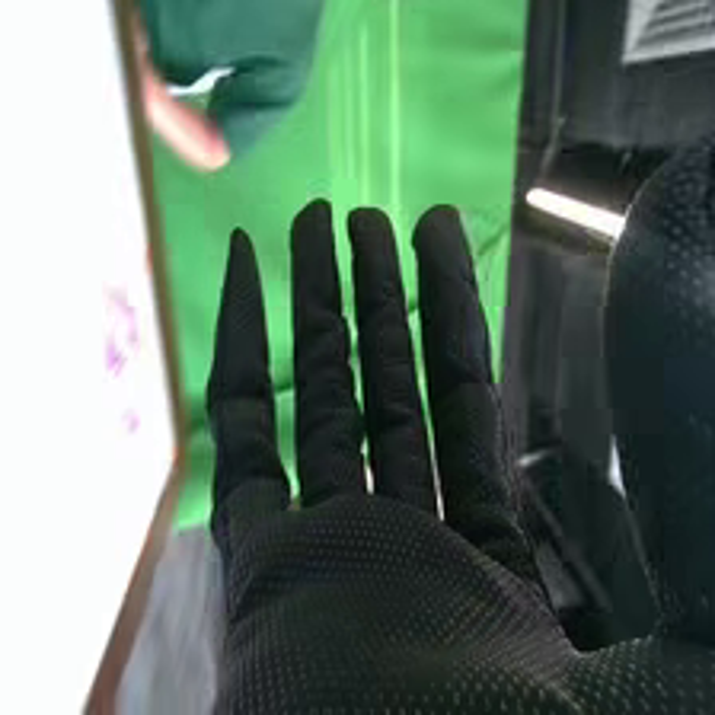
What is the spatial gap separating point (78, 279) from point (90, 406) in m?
0.055

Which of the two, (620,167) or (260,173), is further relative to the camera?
(620,167)

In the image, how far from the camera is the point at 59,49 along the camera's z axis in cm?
26.5

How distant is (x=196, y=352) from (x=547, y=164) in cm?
197.6

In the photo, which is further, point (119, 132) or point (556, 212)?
point (556, 212)

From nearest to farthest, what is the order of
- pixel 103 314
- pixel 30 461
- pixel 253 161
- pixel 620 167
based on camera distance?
pixel 30 461
pixel 103 314
pixel 253 161
pixel 620 167

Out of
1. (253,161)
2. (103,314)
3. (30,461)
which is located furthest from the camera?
(253,161)

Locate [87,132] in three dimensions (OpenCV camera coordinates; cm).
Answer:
(-22.4, -10.3, 29.3)

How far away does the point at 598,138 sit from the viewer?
1912 millimetres

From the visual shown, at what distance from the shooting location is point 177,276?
4.171ft

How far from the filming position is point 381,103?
1256mm

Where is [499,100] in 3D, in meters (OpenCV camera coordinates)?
(0.508, -0.525, 1.317)

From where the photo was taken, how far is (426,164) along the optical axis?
1.307m

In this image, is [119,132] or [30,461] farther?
[119,132]

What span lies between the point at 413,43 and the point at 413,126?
0.507 ft

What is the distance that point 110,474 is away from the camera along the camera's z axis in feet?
0.958

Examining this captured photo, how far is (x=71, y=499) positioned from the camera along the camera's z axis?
0.245 meters

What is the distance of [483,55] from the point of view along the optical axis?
1288 mm

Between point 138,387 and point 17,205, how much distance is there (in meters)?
0.147

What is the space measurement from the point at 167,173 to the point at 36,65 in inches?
41.99

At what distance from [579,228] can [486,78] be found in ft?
2.789

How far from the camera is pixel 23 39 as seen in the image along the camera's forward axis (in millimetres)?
233

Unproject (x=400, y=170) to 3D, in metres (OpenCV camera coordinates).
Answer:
(0.142, -0.373, 1.298)
